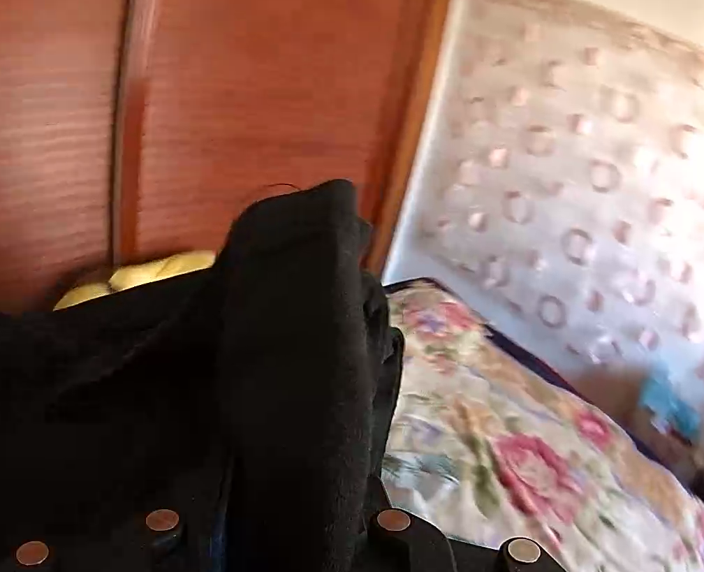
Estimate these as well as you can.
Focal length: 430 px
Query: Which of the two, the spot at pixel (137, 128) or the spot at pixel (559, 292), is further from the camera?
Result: Between the spot at pixel (137, 128) and the spot at pixel (559, 292), the one lying at greater depth is the spot at pixel (559, 292).
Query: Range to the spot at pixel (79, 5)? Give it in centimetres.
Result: Judging by eye, the spot at pixel (79, 5) is 47.4 cm from the camera.
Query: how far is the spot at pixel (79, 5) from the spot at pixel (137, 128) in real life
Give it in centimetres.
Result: Taking depth into account, the spot at pixel (137, 128) and the spot at pixel (79, 5) are 25.0 cm apart.
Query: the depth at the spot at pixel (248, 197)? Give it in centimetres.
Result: The distance from the camera to the spot at pixel (248, 197) is 89.9 cm.
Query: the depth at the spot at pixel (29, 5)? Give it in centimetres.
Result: The camera sees the spot at pixel (29, 5) at a depth of 41.3 cm.
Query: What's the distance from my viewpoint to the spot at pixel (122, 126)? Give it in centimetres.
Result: Seen from the camera, the spot at pixel (122, 126) lies at a depth of 62.3 cm.
